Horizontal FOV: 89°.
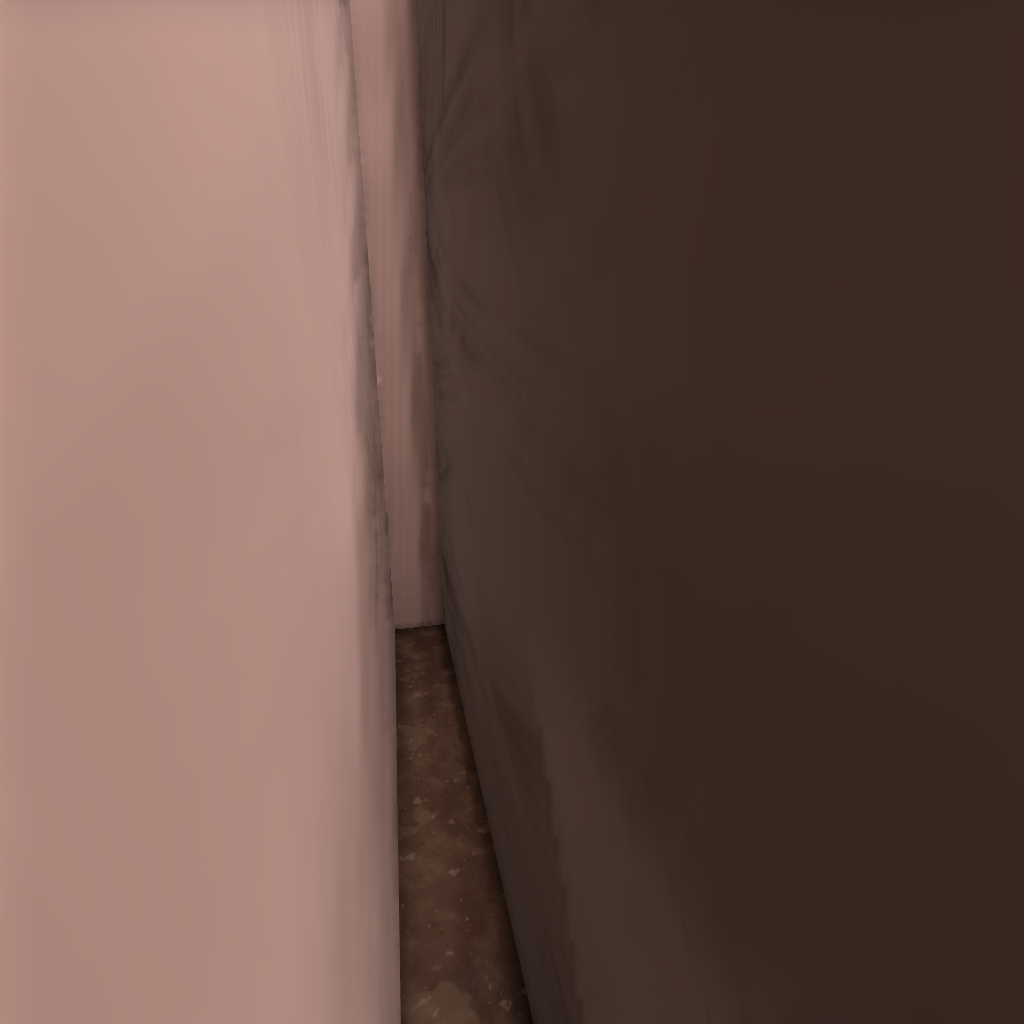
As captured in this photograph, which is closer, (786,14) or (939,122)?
(939,122)

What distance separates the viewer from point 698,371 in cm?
20.7

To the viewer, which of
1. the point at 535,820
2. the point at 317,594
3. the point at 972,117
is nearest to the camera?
the point at 972,117

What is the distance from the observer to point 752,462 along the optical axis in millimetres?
179

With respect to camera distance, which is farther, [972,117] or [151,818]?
[972,117]

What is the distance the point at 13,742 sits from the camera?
0.05m

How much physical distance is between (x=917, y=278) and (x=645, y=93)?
7.08 inches

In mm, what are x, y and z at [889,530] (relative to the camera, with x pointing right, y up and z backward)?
(95, -5, -131)

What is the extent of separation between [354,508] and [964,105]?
0.43m

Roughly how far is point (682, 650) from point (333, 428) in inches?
9.90

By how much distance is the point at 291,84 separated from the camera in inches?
10.16

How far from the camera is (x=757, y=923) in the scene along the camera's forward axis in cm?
19.3

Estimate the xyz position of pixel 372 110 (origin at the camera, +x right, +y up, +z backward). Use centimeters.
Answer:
(-35.8, 103.0, -132.7)

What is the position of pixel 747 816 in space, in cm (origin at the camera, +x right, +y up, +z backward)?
(8.9, -11.5, -19.5)

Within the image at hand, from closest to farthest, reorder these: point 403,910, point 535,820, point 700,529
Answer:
point 700,529
point 535,820
point 403,910

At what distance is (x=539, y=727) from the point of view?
508 mm

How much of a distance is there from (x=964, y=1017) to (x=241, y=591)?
0.20 m

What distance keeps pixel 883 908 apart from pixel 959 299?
155 mm

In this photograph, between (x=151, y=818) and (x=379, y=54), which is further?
(x=379, y=54)

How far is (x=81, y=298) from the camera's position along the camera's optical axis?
6.8cm

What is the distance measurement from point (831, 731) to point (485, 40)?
0.70m

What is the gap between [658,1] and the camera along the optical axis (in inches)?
8.61

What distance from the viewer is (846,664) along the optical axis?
0.480 feet
